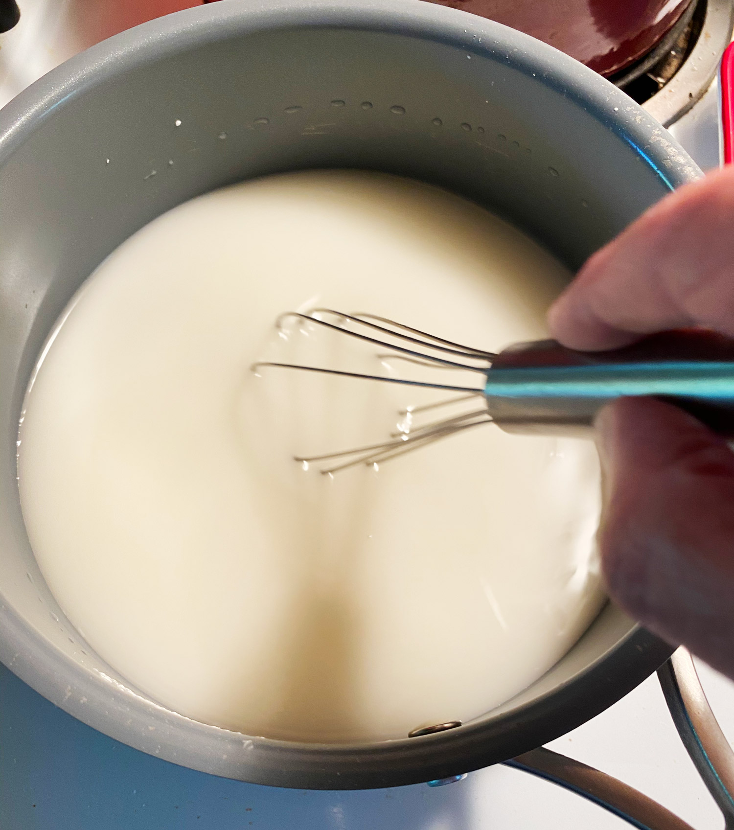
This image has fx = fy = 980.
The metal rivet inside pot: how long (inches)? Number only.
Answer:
0.6
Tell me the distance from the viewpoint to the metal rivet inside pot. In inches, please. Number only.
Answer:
9.9
